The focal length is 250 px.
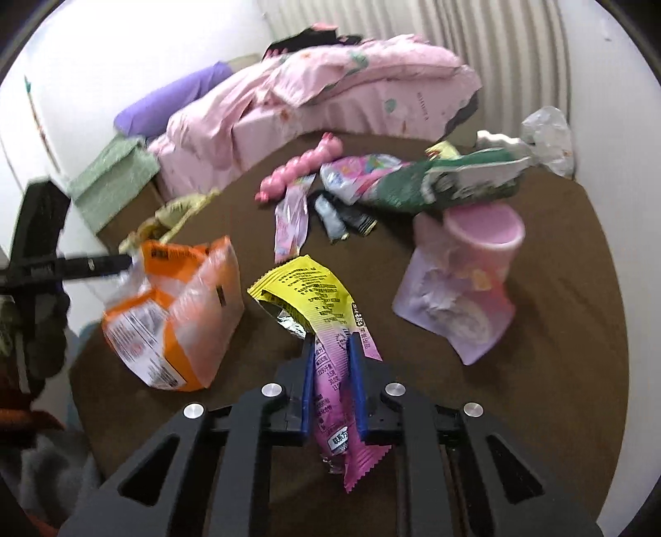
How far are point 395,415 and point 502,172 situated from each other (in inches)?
5.24

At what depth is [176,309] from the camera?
139mm

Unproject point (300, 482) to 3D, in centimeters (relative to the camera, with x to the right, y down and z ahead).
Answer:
(-1.7, 11.5, 10.9)

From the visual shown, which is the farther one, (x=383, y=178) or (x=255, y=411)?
(x=383, y=178)

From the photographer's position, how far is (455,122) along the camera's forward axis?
0.83 meters

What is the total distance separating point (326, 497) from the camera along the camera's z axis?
3.98 inches

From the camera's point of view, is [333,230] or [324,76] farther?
[324,76]

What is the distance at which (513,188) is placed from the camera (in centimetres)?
11.9

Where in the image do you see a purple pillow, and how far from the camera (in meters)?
(174, 99), 1.436 meters

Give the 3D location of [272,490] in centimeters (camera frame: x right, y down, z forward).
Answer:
(-3.4, 12.3, 10.7)

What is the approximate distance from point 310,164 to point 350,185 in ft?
0.36

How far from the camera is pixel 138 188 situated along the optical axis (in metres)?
1.34

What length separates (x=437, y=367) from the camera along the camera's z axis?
0.14 meters

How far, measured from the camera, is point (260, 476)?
46 mm

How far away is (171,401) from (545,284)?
312mm

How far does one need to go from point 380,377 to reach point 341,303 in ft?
0.16

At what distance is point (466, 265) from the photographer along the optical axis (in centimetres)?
12.7

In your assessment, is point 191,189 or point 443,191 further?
point 191,189
